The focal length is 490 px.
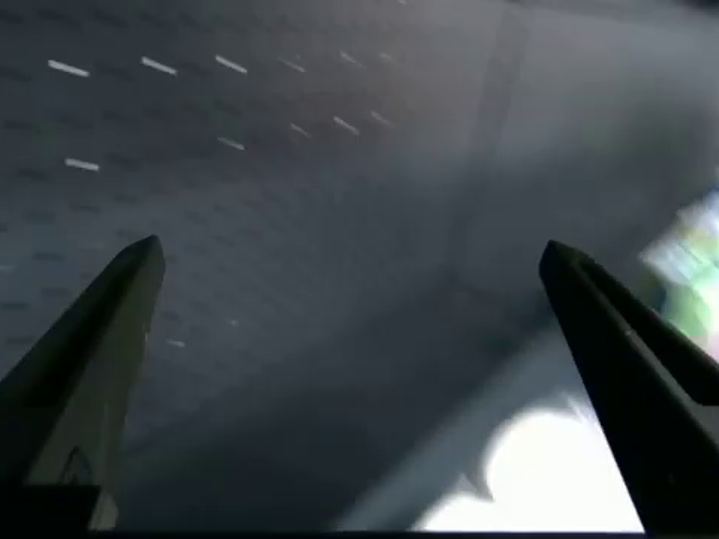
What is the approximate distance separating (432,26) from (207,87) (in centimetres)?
26.2

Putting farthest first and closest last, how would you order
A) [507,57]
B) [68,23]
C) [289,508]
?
[507,57] → [289,508] → [68,23]

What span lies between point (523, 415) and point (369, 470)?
0.167 meters

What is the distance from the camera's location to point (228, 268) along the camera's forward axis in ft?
1.340

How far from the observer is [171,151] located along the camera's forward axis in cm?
33.1

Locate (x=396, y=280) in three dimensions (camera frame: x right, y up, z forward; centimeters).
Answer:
(4.3, -1.5, 61.7)

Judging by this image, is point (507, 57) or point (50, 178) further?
point (507, 57)

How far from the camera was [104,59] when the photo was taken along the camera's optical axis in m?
0.276

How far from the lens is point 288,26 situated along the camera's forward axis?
367 mm

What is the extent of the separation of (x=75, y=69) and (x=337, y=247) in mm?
294

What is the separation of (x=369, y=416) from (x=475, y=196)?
1.276ft

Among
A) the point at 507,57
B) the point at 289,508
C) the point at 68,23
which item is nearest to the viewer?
the point at 68,23

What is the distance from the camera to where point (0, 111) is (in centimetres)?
24.5

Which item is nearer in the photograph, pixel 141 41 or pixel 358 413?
pixel 141 41

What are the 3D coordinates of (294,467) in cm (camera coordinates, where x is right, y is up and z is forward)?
(-5.3, -15.8, 38.1)

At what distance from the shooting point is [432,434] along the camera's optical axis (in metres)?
0.430

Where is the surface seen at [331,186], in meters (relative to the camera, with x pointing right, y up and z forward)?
(-0.029, 0.079, 0.471)

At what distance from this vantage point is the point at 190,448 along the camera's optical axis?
1.266ft

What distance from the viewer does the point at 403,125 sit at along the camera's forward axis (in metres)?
0.519

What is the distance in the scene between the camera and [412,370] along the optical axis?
506 millimetres

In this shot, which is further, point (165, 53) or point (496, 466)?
point (496, 466)

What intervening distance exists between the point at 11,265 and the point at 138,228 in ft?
0.271

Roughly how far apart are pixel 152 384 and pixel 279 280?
0.480ft
